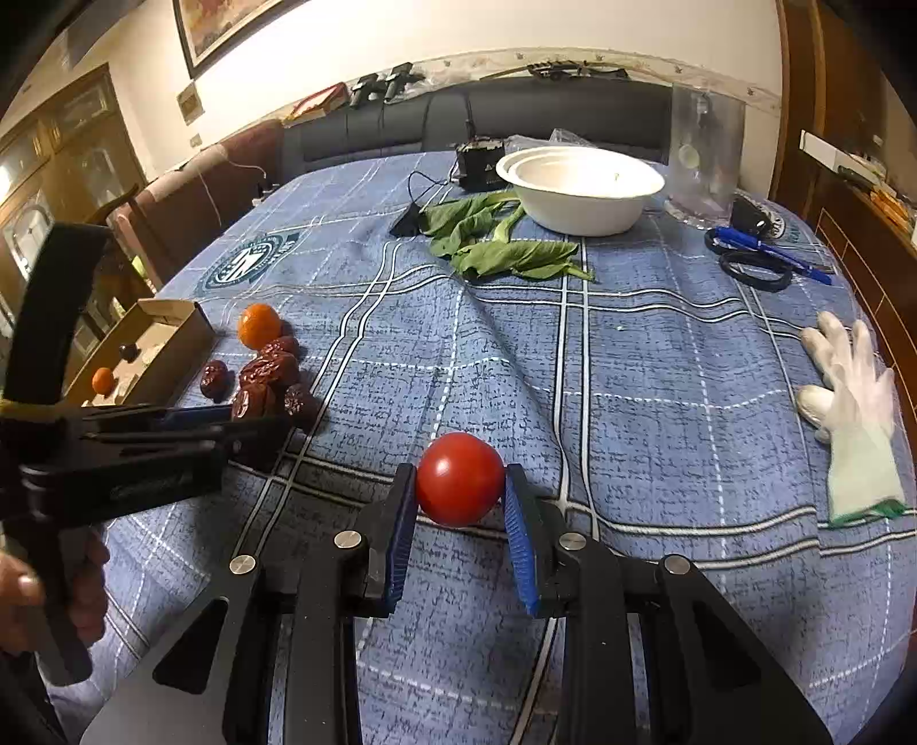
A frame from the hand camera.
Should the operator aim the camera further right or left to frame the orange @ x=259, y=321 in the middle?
left
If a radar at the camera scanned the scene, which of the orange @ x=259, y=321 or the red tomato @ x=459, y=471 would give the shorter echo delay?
the red tomato
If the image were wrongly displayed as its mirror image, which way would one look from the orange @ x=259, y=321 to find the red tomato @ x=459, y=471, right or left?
left
